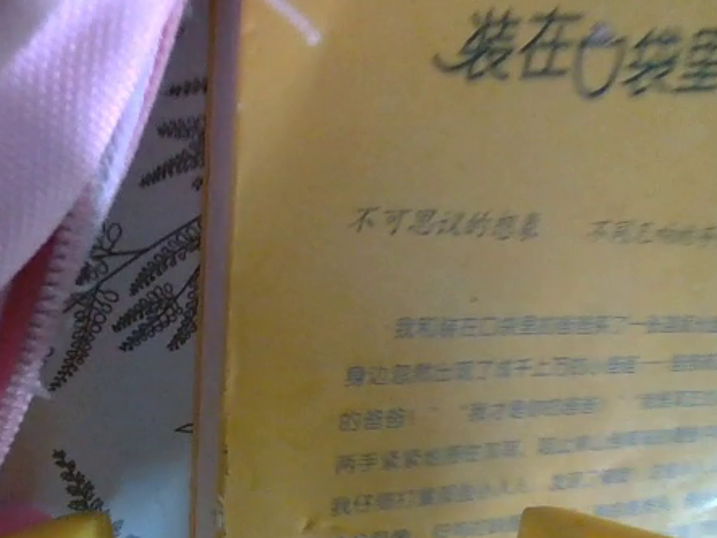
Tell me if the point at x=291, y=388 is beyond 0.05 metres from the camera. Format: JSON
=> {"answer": true}
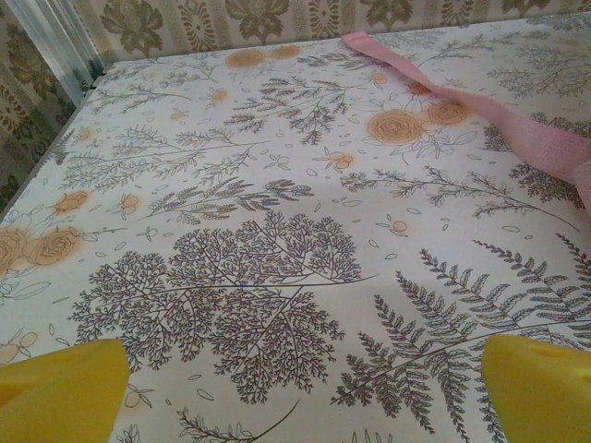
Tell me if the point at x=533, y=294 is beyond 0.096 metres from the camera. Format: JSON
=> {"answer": true}
